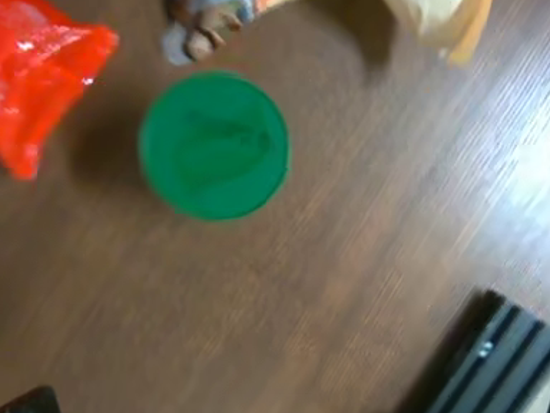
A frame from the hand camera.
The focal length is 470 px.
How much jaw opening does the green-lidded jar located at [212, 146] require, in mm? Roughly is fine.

64

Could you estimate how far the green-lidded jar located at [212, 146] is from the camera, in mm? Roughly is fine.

205

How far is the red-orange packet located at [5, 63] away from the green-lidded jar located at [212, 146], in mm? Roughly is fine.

134

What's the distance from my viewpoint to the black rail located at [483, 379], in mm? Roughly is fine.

305

